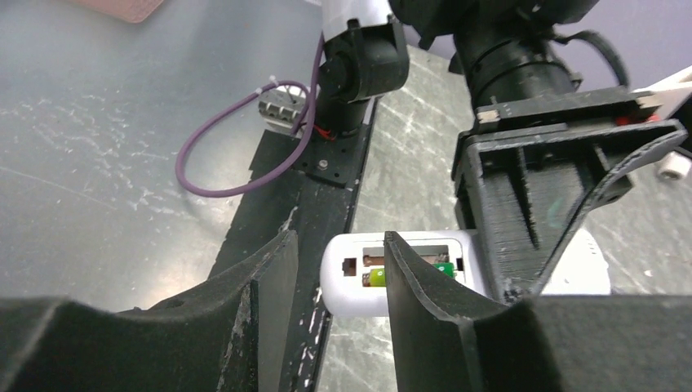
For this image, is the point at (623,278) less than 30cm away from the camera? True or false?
False.

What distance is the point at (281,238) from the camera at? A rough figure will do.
13cm.

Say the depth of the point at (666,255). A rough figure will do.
53cm.

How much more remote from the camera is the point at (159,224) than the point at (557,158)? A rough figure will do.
17cm.

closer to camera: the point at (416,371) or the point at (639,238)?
The point at (416,371).

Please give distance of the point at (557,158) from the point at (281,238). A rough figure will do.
14cm.

